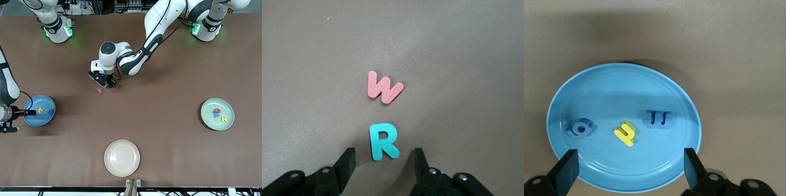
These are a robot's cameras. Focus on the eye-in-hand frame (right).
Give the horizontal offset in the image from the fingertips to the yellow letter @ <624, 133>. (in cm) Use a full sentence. To be in line with the yellow letter @ <624, 133>, the fingertips should slide 1.4 cm to the left.
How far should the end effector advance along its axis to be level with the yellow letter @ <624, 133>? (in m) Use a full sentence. For the fingertips to be even with the yellow letter @ <624, 133>, the arm must advance 0.080 m.
